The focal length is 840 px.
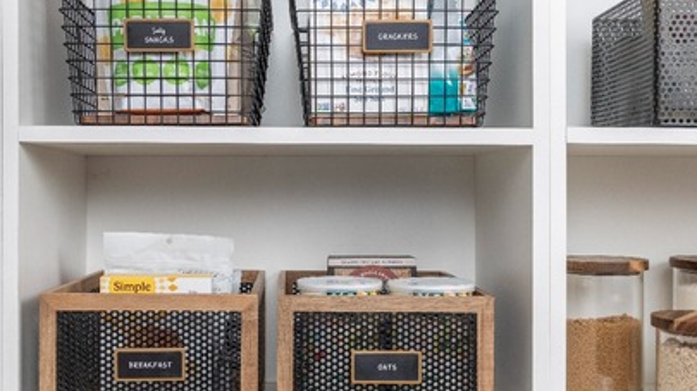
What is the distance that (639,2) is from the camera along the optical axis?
4.11ft

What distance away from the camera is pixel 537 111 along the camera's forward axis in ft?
3.76

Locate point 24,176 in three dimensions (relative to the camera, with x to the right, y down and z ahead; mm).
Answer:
(-443, -26, 1136)

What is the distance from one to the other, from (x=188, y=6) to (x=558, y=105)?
52 cm

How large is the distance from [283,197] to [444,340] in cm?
50

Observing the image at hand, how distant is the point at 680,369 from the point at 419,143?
19.0 inches

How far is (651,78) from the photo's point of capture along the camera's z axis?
119 cm

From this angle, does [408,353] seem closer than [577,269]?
Yes

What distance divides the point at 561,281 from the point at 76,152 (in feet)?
2.61

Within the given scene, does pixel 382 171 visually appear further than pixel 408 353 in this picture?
Yes

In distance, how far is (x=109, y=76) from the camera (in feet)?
3.87

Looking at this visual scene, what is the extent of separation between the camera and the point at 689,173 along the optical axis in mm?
1551

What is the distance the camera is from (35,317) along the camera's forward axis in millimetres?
1180

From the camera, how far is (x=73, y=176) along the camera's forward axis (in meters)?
1.41

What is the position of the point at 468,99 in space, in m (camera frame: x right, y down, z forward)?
(0.17, -0.13, 1.21)

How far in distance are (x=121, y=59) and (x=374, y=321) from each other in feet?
1.64

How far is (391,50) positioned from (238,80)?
217 mm

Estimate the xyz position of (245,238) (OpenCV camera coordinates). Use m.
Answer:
(-0.19, 0.08, 1.51)

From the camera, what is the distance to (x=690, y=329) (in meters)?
1.14

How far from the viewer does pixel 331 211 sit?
1518 mm

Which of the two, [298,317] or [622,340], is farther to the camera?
[622,340]
